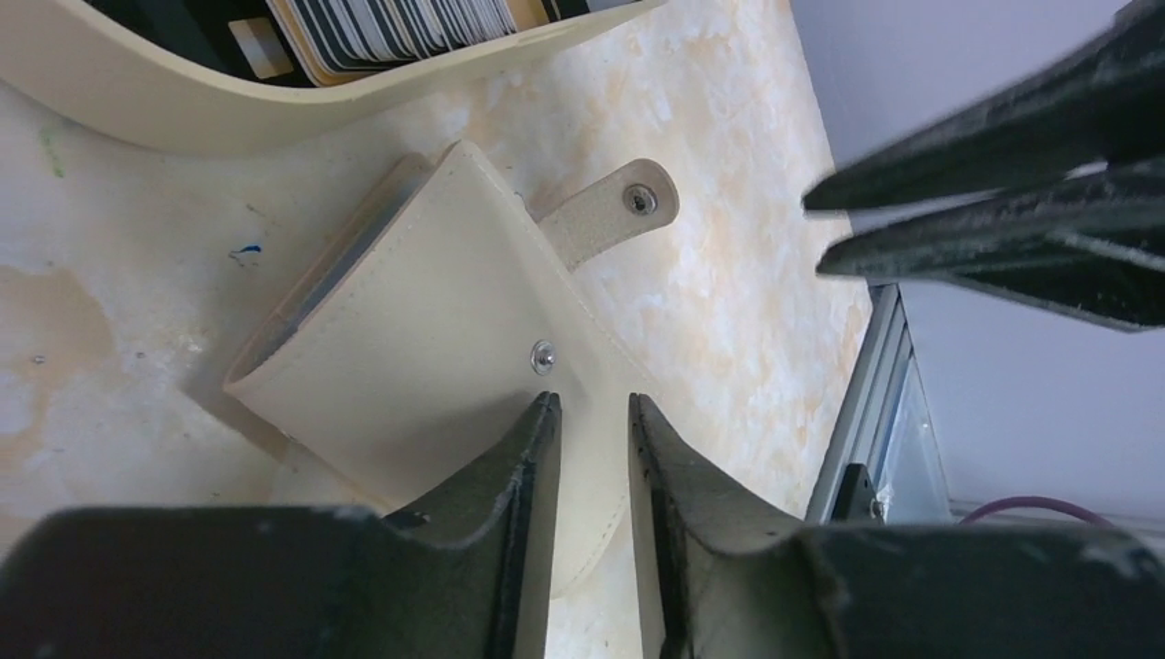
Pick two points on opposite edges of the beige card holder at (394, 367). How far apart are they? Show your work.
Physical span: about 7.4 cm
Opposite edges: (386, 502), (562, 260)
Span in the image = sqrt((562 - 386)^2 + (502 - 260)^2) = 299 px
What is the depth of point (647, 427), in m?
0.116
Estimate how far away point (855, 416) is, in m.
0.426
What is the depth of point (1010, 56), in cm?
41.1
